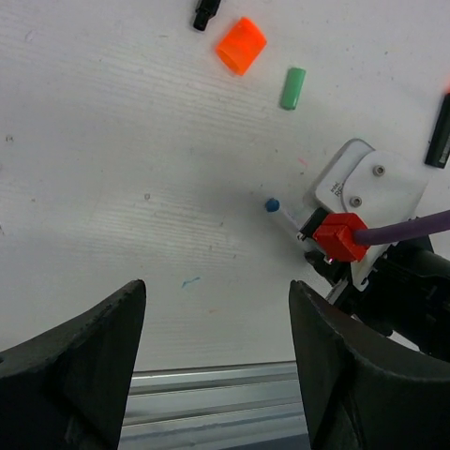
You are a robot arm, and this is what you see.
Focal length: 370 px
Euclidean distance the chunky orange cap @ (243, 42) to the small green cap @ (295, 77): 5 cm
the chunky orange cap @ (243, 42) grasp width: 3 cm
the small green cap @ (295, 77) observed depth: 29 cm
